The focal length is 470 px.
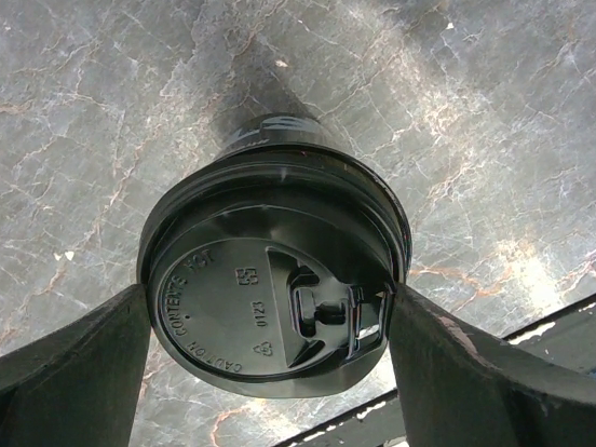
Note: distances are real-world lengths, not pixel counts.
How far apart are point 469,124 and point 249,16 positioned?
0.121m

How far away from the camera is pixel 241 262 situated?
13.5 centimetres

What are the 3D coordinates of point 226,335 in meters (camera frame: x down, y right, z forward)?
(0.037, -0.024, 0.151)

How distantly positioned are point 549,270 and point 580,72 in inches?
4.57

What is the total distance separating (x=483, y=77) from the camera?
23.3 cm

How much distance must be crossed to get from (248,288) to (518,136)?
0.591ft

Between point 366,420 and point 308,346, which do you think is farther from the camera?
point 366,420

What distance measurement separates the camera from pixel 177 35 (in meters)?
0.216

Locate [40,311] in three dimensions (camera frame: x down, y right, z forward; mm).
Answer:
(56, -162, 284)

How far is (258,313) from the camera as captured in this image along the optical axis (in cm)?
14.6

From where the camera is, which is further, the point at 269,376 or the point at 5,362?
the point at 269,376

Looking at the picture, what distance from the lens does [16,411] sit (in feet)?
0.217

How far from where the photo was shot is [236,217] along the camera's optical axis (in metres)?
0.128

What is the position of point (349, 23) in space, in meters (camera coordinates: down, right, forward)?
(-0.092, 0.023, 0.218)

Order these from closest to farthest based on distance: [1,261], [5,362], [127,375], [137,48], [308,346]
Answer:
[5,362] < [127,375] < [308,346] < [137,48] < [1,261]

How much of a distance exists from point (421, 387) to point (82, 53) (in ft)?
0.676

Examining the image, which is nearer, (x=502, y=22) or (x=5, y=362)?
(x=5, y=362)

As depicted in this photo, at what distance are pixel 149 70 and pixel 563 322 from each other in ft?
0.957

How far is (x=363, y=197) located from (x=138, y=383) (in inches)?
3.27

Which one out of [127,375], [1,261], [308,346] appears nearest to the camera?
[127,375]

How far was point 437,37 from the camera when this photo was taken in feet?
0.732

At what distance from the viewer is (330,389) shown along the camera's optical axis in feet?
0.537

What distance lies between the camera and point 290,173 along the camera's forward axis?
5.12 inches
